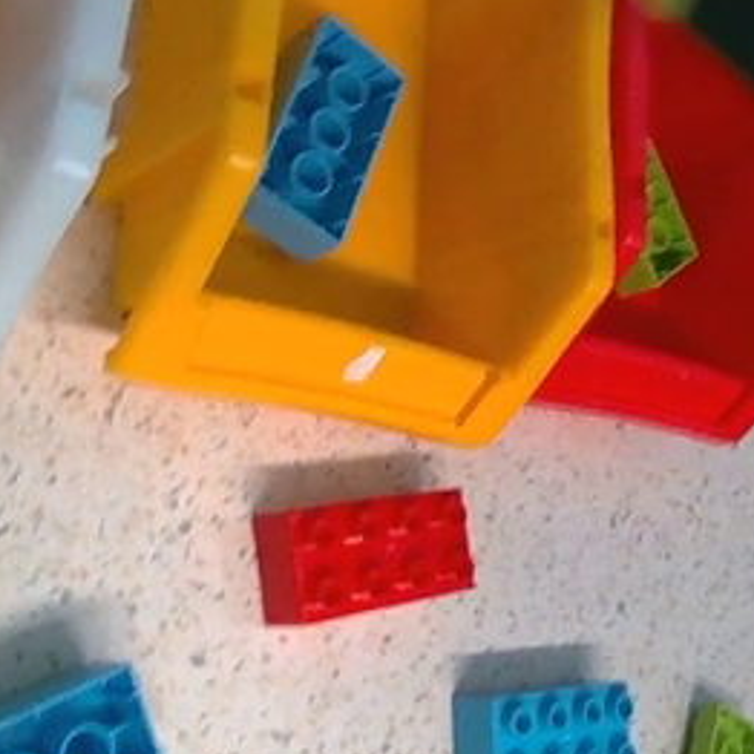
Measuring horizontal pixel position from the image's left edge, is the loose blue brick at (545, 741) farther from that edge than the red brick at (366, 553)? Yes
Suppose the loose blue brick at (545, 741) moved straight down the image without any sideways drift. Would it end up in the left half of the frame? No
